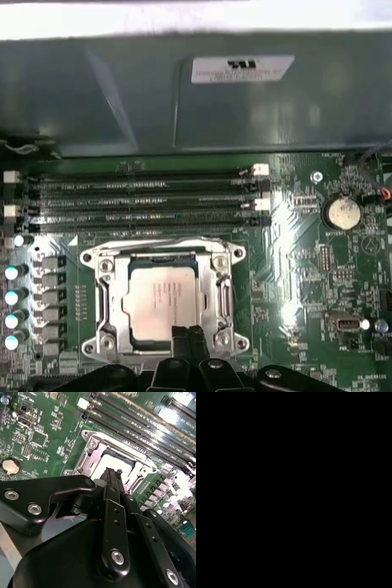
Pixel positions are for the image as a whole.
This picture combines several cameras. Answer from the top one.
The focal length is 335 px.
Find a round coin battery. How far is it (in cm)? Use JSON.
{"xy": [342, 213], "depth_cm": 20.5}
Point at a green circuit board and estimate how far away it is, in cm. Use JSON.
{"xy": [297, 278], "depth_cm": 20.8}
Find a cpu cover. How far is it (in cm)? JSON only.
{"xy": [220, 295], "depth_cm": 20.1}
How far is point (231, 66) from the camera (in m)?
0.102
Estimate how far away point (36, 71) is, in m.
0.102
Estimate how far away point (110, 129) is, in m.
0.165
